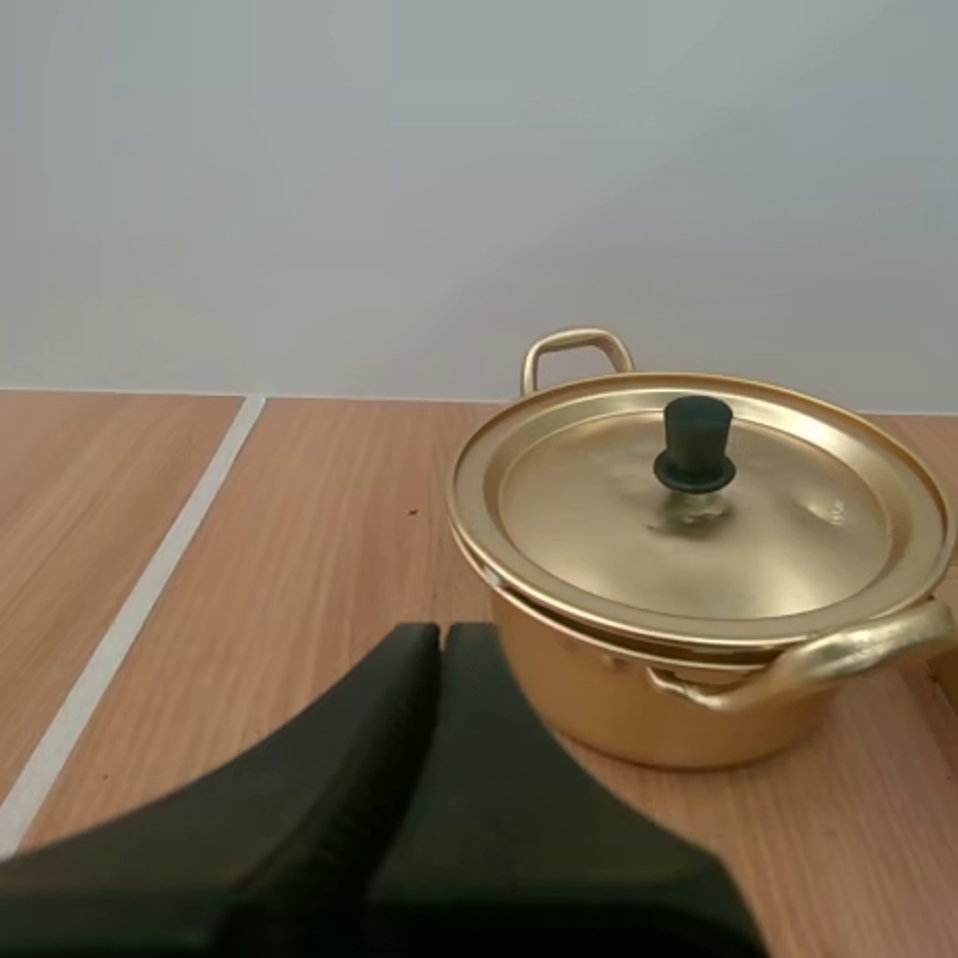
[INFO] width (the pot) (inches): 6.2
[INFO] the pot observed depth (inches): 10.1
